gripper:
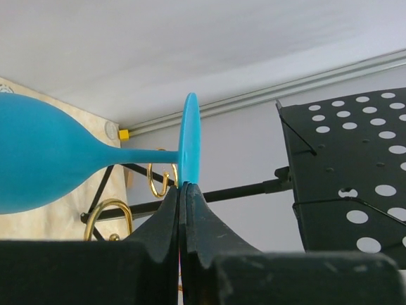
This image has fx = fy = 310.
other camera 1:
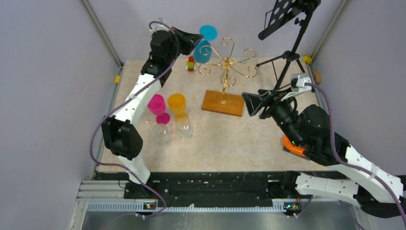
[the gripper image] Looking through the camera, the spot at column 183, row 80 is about 68.3 centimetres away.
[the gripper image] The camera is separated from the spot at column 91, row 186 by 69.3 centimetres.
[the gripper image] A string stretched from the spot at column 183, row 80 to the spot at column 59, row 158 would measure 54.7 centimetres.
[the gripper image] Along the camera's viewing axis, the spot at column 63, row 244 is 3.4 centimetres out.
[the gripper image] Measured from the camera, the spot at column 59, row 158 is 16.2 centimetres away.
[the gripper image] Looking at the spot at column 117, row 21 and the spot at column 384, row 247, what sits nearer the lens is the spot at column 384, row 247.
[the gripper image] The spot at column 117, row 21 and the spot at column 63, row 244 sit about 47.8 centimetres from each other.
